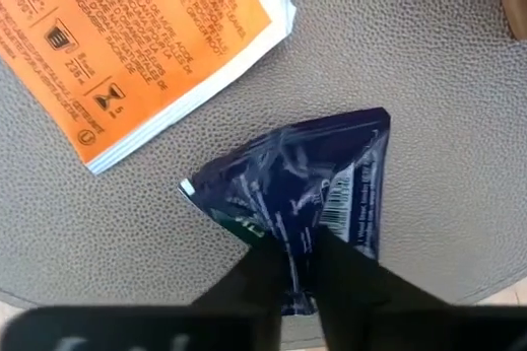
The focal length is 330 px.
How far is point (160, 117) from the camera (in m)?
0.090
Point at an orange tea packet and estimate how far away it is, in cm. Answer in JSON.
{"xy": [121, 62], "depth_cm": 8.5}
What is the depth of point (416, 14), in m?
0.094
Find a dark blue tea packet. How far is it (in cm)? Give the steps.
Position in the image: (295, 183)
Edge pixels: (250, 244), (388, 131)
Span in the image = sqrt((388 - 250)^2 + (244 - 131)^2) = 178 px
Real span: about 4.7 cm
Distance from the camera = focal length * real span / span in the image = 330 * 4.7 / 178 = 8.7 cm
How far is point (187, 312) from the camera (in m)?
0.036
